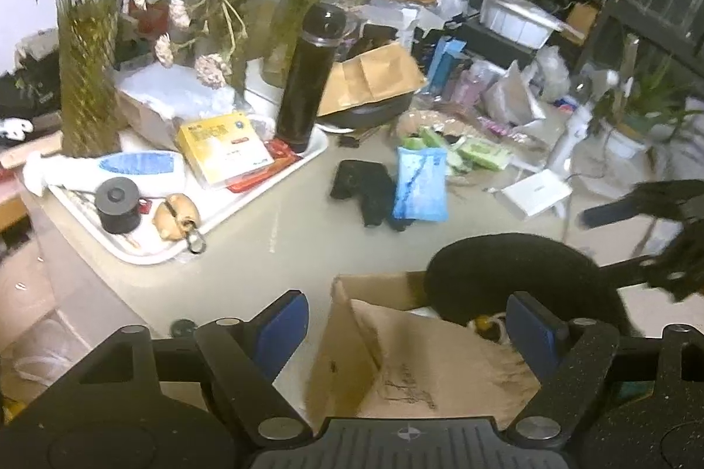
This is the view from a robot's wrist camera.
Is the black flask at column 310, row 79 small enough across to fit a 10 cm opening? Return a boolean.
true
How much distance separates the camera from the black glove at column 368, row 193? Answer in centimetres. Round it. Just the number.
63
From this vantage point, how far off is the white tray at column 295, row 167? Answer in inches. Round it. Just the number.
24
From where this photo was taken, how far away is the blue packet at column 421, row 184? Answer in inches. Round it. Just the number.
25
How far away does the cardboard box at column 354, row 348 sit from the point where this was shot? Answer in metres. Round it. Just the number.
0.26
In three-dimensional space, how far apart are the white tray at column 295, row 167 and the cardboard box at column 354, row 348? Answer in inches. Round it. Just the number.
16
